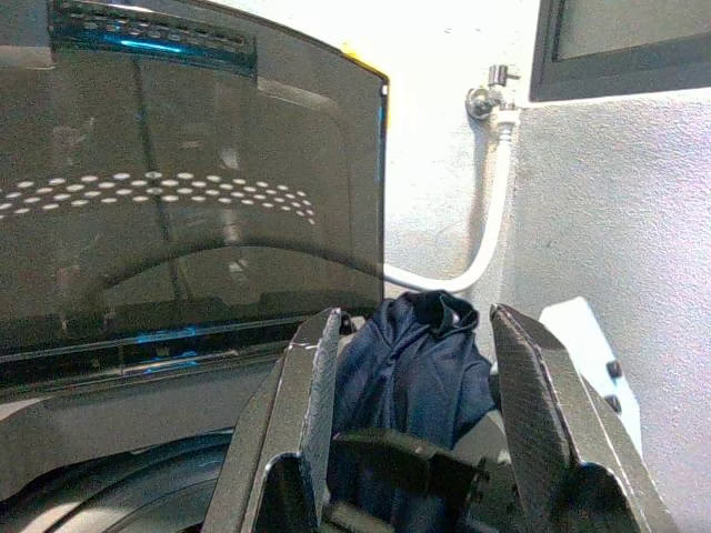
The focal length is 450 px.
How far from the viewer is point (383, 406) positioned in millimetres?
406

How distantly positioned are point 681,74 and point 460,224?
0.352 metres

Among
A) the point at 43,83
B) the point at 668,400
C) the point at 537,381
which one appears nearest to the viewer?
the point at 537,381

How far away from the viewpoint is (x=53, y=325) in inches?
14.64

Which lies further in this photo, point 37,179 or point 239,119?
point 239,119

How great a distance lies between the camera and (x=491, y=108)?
0.690m

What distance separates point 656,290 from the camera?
600 mm

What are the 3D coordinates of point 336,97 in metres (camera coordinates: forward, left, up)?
(0.443, 0.017, 0.160)

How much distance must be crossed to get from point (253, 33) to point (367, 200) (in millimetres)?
190

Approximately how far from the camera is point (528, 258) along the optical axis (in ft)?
2.545

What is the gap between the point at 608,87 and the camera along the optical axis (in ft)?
2.168

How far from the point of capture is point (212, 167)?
15.85 inches

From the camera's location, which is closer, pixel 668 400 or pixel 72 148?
pixel 72 148

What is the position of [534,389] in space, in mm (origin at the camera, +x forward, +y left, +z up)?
(80, -32, -23)

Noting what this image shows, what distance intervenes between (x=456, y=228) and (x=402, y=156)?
0.160m

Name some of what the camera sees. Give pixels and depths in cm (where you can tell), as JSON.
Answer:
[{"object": "white water hose", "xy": [489, 223]}, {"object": "navy garment", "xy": [417, 378], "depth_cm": 39.5}]

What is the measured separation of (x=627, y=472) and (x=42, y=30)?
412 millimetres

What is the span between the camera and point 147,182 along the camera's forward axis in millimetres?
381
